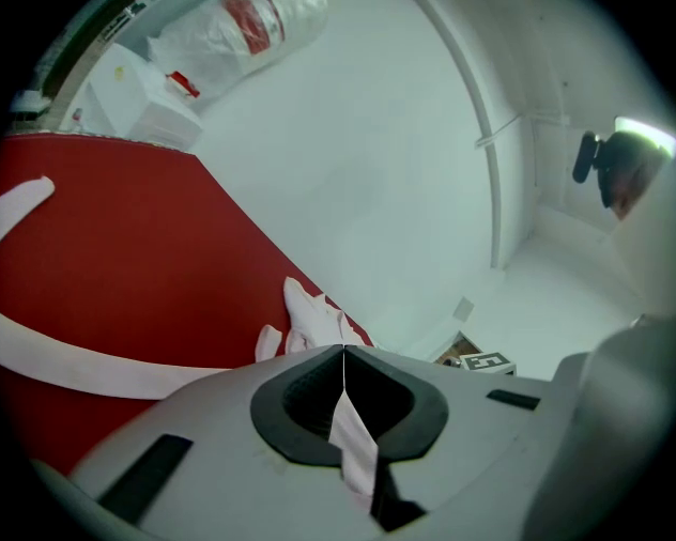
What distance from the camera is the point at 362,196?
23.75 inches

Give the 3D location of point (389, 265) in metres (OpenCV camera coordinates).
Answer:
(0.268, -0.025, 0.814)

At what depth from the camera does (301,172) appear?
1.631ft

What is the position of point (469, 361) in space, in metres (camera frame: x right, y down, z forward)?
(0.164, 0.117, 0.155)

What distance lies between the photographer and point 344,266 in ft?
2.38

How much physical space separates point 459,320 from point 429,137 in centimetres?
152.9

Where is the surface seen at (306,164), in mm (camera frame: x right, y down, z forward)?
(-109, -363, 489)

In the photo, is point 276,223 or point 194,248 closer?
point 194,248

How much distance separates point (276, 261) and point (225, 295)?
29.2 centimetres

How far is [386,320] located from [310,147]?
101.9 centimetres

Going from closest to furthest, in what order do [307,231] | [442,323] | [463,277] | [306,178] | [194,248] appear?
[194,248], [306,178], [307,231], [463,277], [442,323]

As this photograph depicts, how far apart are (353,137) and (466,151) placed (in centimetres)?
71.8

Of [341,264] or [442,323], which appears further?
[442,323]

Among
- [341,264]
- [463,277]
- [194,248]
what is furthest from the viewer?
[463,277]

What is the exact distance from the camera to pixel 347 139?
485 mm

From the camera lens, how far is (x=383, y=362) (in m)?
0.08

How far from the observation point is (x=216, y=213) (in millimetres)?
319

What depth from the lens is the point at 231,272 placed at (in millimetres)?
256

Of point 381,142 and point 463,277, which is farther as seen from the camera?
point 463,277

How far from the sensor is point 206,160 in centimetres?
37.4

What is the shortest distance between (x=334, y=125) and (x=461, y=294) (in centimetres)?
160.2

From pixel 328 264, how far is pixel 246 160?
0.50 meters

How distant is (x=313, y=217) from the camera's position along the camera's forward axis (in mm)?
584
